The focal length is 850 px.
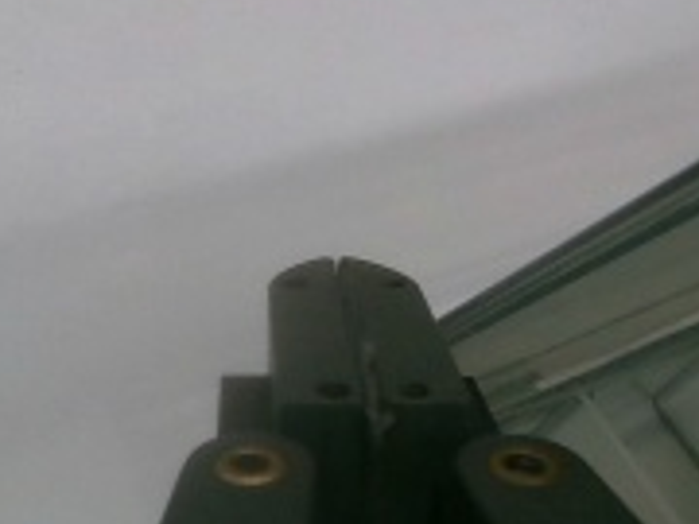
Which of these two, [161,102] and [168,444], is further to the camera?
[161,102]

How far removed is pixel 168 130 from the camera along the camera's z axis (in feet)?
0.767

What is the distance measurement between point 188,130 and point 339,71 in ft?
0.181

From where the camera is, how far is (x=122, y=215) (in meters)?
0.212

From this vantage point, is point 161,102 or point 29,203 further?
point 161,102

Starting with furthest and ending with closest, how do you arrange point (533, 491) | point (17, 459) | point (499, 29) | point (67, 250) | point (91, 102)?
1. point (499, 29)
2. point (91, 102)
3. point (67, 250)
4. point (17, 459)
5. point (533, 491)

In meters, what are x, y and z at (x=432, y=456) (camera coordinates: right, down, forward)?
(0.008, 0.018, 0.079)

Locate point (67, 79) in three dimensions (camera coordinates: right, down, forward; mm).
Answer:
(-81, -53, 237)

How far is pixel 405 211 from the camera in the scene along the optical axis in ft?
0.771

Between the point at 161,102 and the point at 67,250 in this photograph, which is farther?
the point at 161,102

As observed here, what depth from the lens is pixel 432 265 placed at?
8.86 inches

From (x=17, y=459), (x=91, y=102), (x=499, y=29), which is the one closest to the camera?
(x=17, y=459)

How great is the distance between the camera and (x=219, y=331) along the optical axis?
198mm

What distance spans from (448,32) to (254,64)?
2.75 inches

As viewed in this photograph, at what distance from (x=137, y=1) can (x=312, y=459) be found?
22.5cm

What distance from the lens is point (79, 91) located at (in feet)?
0.771

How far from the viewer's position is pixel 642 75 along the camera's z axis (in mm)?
295

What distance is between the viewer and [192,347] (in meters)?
0.194

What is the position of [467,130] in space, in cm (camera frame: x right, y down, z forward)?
(3.5, -4.0, 26.0)

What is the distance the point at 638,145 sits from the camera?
273 millimetres

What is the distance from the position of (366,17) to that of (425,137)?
56 mm

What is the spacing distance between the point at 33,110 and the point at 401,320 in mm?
168

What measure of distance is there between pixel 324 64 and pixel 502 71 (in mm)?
59
